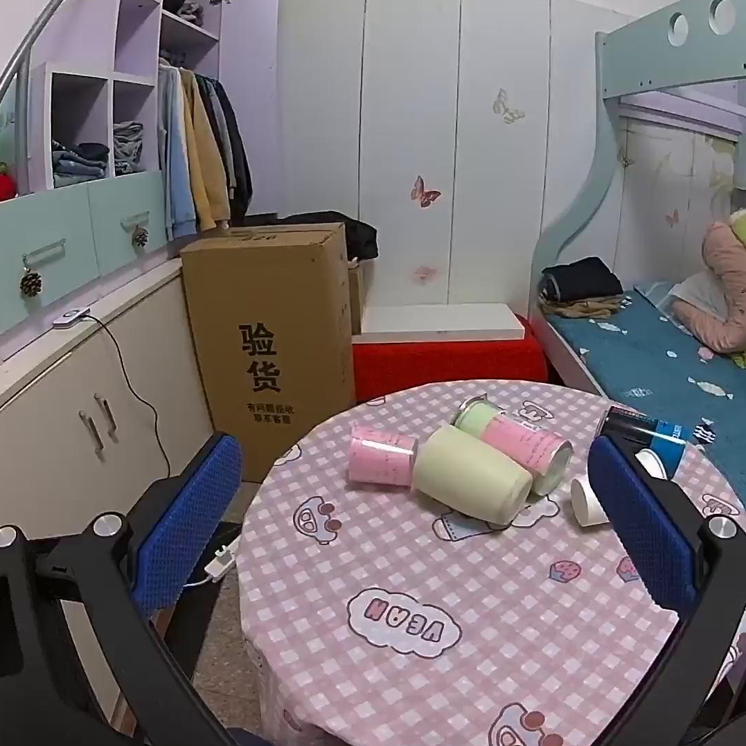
1. between the pale green cup at x=470, y=481 and the cardboard box which is further from camera
The cardboard box.
2. between the red-covered bench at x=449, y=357 and the pink cup at x=380, y=456 which is further from camera
The red-covered bench.
3. between the dark blue can and the pink checked cloth which is further from camera
The dark blue can.
